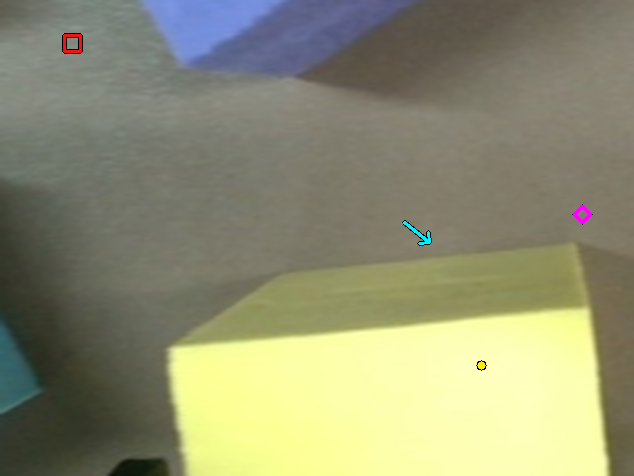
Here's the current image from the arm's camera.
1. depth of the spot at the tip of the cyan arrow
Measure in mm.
Maybe 190 millimeters.
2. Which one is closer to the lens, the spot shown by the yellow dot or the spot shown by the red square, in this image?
Going with the spot shown by the yellow dot.
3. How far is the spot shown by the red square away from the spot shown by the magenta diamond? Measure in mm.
roughly 113 millimeters
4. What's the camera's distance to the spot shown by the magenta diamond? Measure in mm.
181 millimeters.
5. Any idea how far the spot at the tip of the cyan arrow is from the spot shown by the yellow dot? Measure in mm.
Around 63 millimeters, point to point.
